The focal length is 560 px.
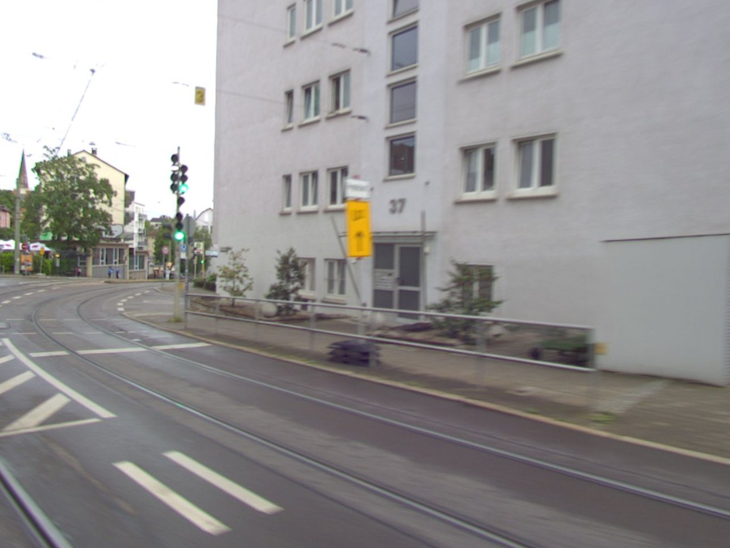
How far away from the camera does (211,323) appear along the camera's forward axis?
14.4m

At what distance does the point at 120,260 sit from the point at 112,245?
12.4ft

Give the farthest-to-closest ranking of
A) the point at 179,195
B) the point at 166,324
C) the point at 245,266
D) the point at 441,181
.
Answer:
the point at 245,266
the point at 179,195
the point at 166,324
the point at 441,181

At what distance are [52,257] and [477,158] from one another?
62923 millimetres

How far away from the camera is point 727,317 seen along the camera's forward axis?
7332mm

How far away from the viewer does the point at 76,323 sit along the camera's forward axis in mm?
15187

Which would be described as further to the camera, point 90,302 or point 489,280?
point 90,302

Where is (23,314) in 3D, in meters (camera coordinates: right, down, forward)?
(-11.01, 1.28, 17.39)

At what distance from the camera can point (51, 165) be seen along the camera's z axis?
5952 cm

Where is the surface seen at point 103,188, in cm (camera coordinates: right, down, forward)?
(-2940, -937, 6090)

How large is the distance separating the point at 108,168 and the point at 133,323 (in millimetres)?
64694

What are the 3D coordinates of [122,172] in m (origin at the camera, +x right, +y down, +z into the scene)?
(-32.24, -13.18, 72.48)

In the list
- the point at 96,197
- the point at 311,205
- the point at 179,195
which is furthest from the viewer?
the point at 96,197

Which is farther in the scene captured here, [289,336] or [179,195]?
[179,195]

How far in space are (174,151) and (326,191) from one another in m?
4.72

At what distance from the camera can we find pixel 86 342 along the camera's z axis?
11.0 m

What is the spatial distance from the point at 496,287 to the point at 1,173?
2925 centimetres

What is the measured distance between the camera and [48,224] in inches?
2713

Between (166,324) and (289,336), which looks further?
(166,324)

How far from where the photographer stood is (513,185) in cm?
1266

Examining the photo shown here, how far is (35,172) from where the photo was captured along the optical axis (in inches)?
2362

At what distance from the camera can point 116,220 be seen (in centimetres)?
7251

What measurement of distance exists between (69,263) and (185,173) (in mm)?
51391
